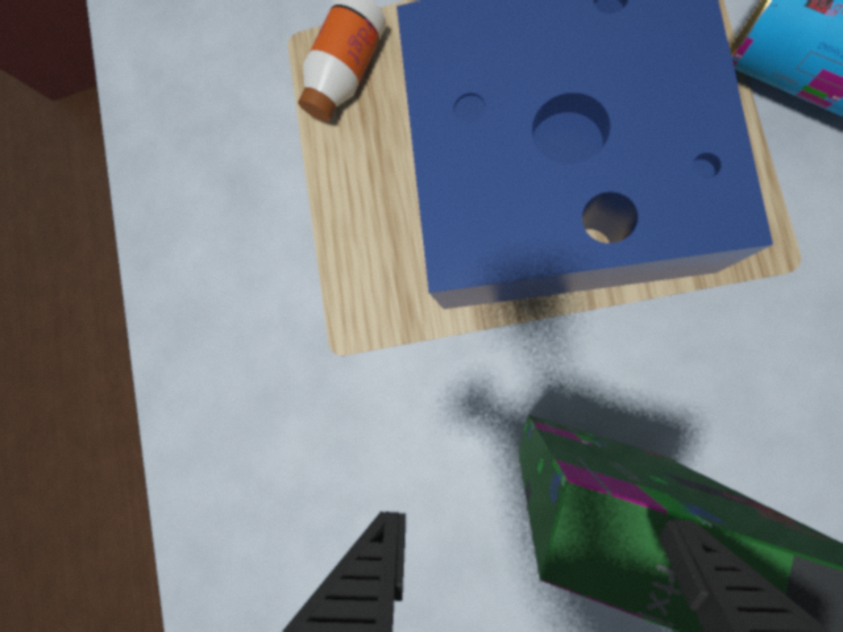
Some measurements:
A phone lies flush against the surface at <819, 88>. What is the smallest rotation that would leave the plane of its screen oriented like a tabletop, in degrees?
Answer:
89
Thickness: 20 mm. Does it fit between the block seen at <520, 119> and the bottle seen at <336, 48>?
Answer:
yes
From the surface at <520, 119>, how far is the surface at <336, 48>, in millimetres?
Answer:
177
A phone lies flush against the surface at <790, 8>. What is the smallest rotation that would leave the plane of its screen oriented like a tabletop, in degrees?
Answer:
33
